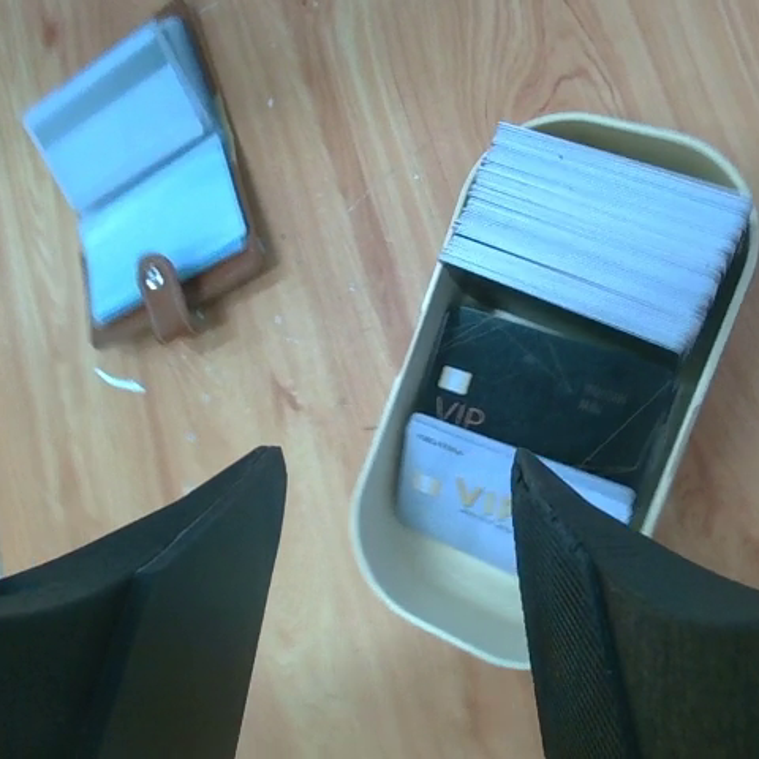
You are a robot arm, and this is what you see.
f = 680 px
Prompt: How far should you strafe to line up with the brown card holder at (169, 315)? Give it in cm. No need to be exact. Tell me briefly.
Response: Something like 11 centimeters to the left.

Prompt: Tell me the sideways offset of the dark rectangular plastic VIP card at (555, 394) relative to the end effector. Give it in cm. No need to be exact. Answer in a sentence.
Response: I'd say 6 centimeters to the right.

Prompt: How far ahead of your fingertips is the brown card holder, counting only the way the gripper faces? Give it in cm. No need to be exact. Tell me briefly.
Response: About 14 centimeters, forward only.

Prompt: Compute the depth of the dark rectangular plastic VIP card at (555, 394) in camera coordinates. Give it in cm. No need to be exact. Answer in a sentence.
Response: It's roughly 25 centimeters from the lens.

